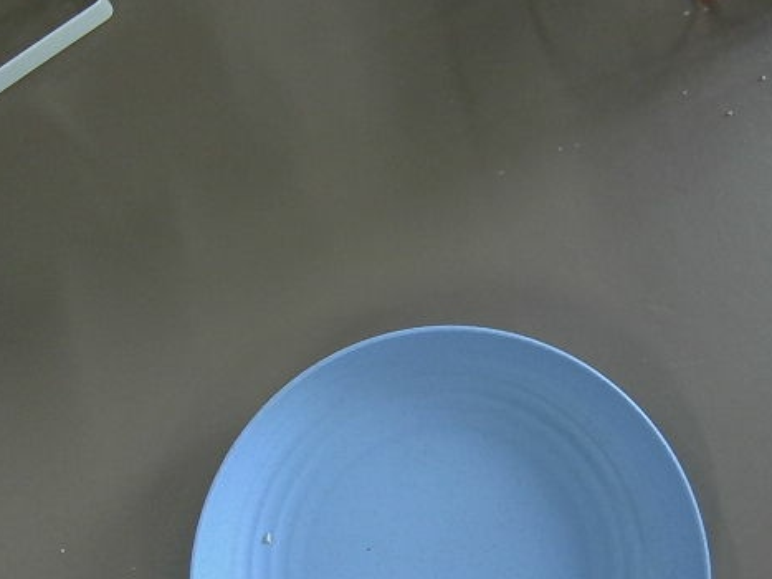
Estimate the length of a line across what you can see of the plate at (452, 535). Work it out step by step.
Physical size ≈ 22.1 cm
Edges: (197, 525), (703, 525)
Apparent size = 703 - 197 = 506 px
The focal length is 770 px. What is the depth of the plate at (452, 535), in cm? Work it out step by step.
Distance = focal length × physical size / apparent size = 770 × 22.1 / 506 = 33.6 cm
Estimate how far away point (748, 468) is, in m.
0.367
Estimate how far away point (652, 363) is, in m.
0.370
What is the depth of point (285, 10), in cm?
37.8
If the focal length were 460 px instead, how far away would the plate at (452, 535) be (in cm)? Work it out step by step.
Distance = focal length × physical size / apparent size = 460 × 22.1 / 506 = 20.1 cm
